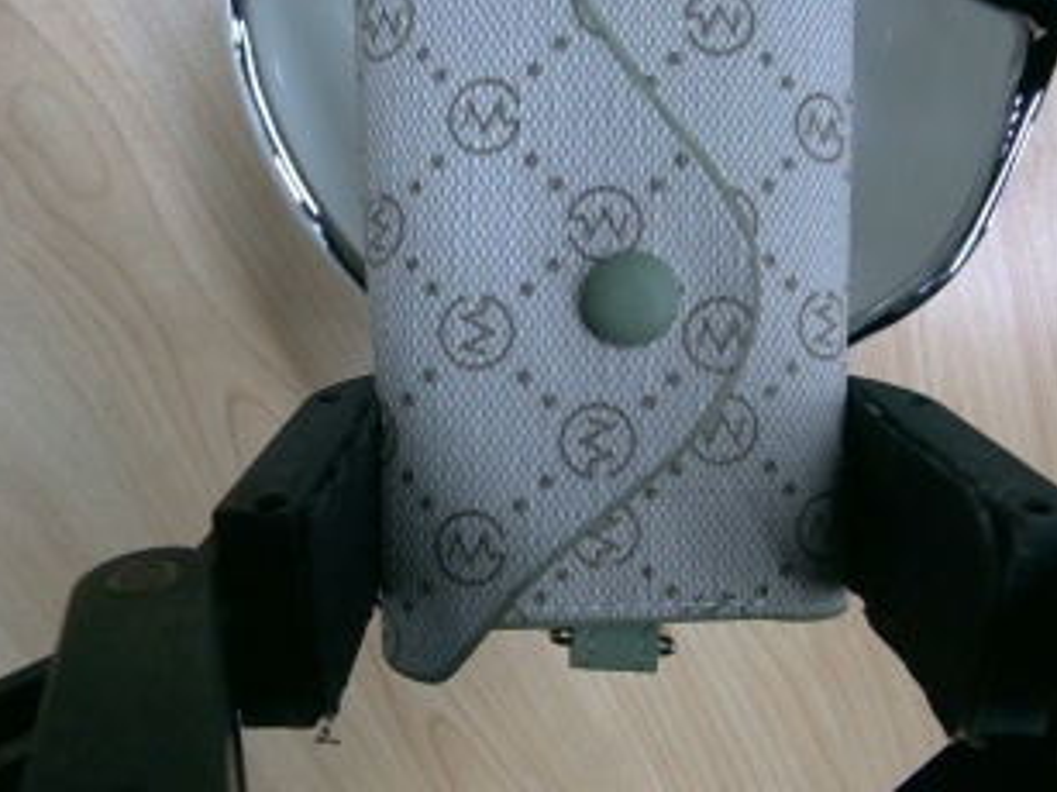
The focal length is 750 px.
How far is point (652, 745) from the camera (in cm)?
26.7
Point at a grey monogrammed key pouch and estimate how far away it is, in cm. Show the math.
Position in the image: (611, 311)
Edge pixels: (377, 321), (841, 321)
Apparent span = 841 − 377 = 464 px
Physical span ≈ 5.3 cm
Depth = focal length × physical span ÷ apparent span = 750 × 5.3 ÷ 464 = 8.6 cm
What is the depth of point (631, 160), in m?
0.082
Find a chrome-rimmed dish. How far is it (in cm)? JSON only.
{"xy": [290, 173], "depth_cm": 11.3}
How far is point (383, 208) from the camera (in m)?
0.083
